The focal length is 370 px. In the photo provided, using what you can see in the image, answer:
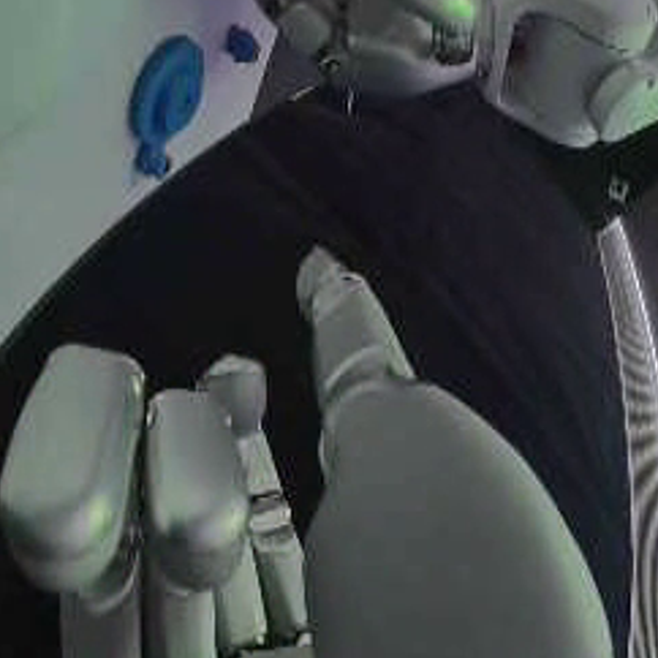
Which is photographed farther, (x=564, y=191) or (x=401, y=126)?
(x=564, y=191)

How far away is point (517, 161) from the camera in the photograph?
1.862 m

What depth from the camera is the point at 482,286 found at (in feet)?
3.618

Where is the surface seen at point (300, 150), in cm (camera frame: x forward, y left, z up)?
(93.5, 7.3, 37.6)

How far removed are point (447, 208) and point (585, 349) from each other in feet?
2.742

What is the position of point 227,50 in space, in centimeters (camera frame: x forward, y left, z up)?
(25.7, 7.7, 17.7)

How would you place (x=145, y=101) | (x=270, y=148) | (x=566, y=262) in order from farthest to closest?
(x=566, y=262)
(x=270, y=148)
(x=145, y=101)

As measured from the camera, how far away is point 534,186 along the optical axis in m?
1.843

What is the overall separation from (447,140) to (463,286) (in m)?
0.685

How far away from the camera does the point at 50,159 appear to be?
155 millimetres

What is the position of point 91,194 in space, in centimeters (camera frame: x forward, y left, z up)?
(20.4, 14.9, 7.6)

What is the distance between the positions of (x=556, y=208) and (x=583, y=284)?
45.3cm

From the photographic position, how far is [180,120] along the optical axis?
224 millimetres

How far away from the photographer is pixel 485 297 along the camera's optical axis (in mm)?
1088

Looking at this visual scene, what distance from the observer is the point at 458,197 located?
1.268m

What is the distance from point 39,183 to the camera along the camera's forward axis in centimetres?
15.5

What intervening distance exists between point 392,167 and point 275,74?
82.7cm

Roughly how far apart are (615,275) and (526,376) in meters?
1.576

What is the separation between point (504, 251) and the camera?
129.2cm

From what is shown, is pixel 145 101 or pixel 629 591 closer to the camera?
pixel 145 101

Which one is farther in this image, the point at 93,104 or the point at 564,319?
the point at 564,319

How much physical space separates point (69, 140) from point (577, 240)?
7.992ft

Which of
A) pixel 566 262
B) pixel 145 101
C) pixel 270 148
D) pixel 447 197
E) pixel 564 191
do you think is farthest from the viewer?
pixel 564 191
